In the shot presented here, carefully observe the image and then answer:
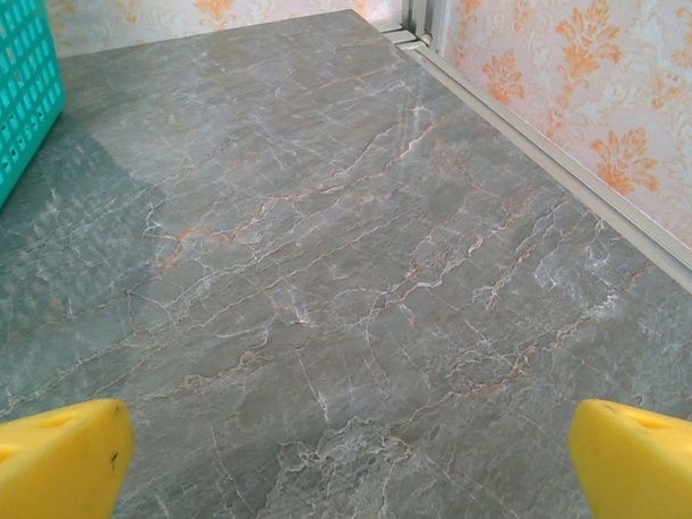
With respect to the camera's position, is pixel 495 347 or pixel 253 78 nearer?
pixel 495 347

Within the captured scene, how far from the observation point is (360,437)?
16.0 cm

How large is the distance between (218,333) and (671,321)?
19.7 centimetres

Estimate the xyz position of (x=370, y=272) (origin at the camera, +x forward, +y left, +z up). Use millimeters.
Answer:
(211, -12, -6)

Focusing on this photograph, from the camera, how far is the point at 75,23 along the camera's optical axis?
360 millimetres

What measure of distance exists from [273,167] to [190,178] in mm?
49

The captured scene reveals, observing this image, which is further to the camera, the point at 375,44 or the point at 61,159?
the point at 375,44

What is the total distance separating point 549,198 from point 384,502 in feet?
0.596

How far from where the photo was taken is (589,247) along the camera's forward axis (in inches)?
8.67

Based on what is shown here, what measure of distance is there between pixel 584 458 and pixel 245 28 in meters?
0.432

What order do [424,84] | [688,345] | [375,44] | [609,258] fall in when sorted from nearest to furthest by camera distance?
[688,345], [609,258], [424,84], [375,44]

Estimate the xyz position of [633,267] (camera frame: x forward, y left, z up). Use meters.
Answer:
(0.211, -0.139, -0.004)

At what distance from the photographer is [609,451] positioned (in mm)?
81

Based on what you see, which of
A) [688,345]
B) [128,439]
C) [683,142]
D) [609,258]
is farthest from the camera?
[683,142]

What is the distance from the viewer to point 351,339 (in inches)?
7.37

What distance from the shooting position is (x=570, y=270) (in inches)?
8.29

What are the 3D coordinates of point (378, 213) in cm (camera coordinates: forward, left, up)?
(23.8, -1.8, 2.5)

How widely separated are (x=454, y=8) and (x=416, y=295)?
361mm

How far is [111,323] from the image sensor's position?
0.636 ft

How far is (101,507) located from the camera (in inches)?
3.36

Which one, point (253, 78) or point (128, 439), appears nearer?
point (128, 439)

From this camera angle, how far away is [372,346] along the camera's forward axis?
0.606 feet

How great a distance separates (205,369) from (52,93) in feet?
0.766
